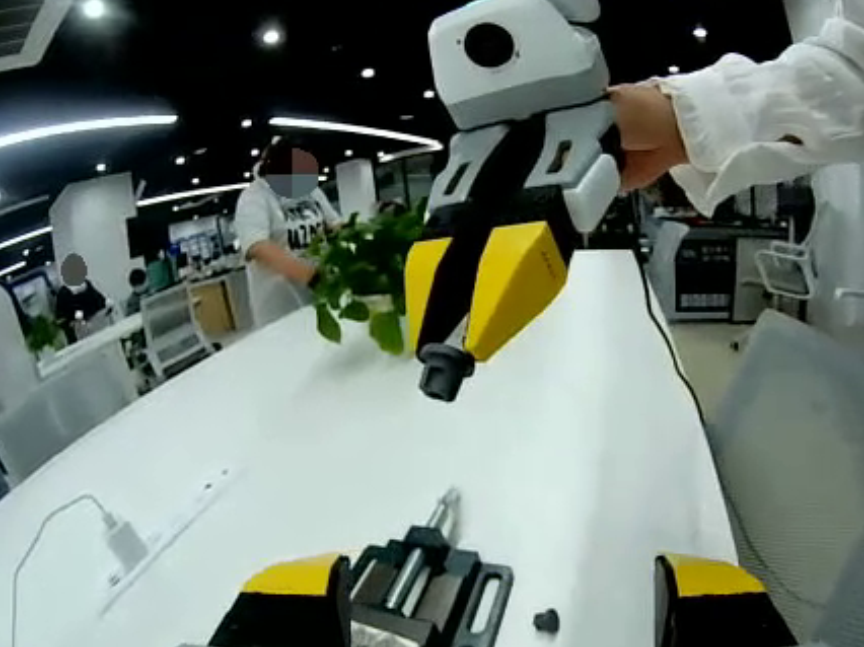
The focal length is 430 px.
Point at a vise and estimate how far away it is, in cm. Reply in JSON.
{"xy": [420, 615], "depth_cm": 26.5}
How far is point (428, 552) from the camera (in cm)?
31.0
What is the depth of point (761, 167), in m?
0.218
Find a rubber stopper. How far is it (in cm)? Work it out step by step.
Pixel: (441, 376)
Edges: (446, 345), (446, 402)
Apparent span = 402 - 345 = 57 px
Physical span ≈ 1.8 cm
Distance from the camera = focal length * physical span / apparent span = 430 * 1.8 / 57 = 13.6 cm
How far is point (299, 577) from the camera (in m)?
0.089
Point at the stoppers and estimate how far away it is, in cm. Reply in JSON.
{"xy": [546, 619], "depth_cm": 26.8}
